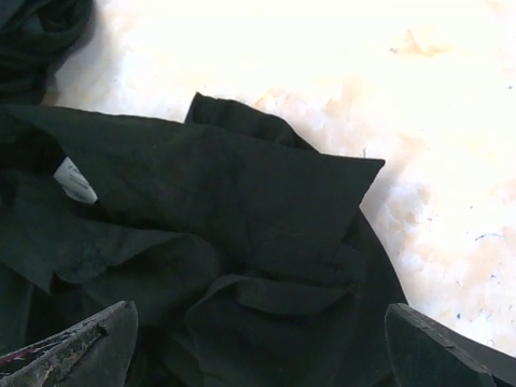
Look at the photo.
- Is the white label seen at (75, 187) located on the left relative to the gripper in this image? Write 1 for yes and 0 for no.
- 1
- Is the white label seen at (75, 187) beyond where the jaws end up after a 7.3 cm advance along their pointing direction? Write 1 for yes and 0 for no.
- 1
